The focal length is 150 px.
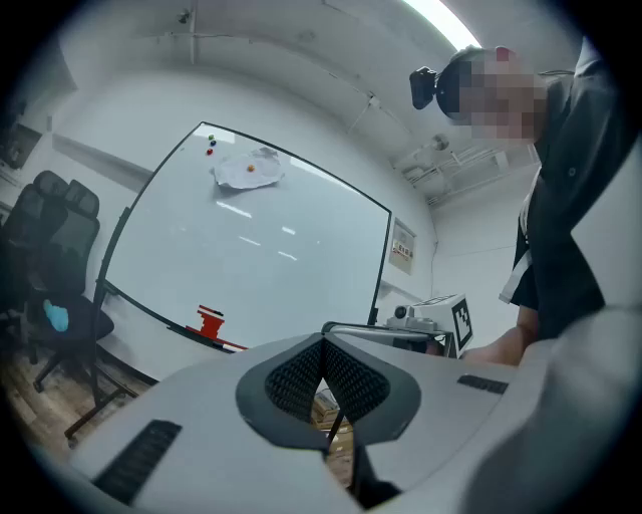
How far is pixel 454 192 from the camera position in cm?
164.3

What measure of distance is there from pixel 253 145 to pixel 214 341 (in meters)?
0.87

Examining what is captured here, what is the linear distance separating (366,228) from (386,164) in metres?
1.52

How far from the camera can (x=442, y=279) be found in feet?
5.17

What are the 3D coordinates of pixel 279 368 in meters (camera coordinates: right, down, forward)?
(-0.020, 0.056, 0.064)

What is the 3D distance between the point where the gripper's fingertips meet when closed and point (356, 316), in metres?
0.61

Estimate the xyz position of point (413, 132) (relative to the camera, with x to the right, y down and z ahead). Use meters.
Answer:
(1.047, -1.396, 1.252)

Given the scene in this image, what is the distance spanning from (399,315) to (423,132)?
2062mm

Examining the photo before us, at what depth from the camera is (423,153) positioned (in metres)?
1.41

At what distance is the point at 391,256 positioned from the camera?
1446 millimetres

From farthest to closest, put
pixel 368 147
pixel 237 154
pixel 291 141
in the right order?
pixel 368 147, pixel 291 141, pixel 237 154

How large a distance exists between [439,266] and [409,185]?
1.19 m

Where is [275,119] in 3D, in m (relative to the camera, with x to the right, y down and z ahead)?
(-0.423, -1.286, 1.109)

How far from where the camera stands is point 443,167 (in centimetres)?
143.9

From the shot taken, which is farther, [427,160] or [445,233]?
[445,233]

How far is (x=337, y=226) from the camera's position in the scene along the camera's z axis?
69.1cm

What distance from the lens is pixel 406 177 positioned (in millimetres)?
1822

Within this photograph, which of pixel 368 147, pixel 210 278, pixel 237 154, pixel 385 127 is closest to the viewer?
pixel 210 278

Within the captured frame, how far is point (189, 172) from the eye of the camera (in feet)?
1.58

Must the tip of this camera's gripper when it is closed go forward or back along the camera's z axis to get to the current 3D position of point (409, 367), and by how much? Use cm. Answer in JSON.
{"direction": "back", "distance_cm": 5.2}

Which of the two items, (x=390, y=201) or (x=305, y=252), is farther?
(x=390, y=201)

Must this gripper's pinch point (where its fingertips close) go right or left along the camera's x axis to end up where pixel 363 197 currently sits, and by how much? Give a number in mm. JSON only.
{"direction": "right", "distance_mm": 229}

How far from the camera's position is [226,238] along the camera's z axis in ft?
1.68

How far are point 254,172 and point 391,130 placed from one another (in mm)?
1722

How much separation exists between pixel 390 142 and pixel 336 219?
5.416 ft

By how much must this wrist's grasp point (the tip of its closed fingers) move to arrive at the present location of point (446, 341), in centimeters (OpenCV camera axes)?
(12.2, 3.5, 0.6)

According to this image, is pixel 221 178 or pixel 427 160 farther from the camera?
pixel 427 160
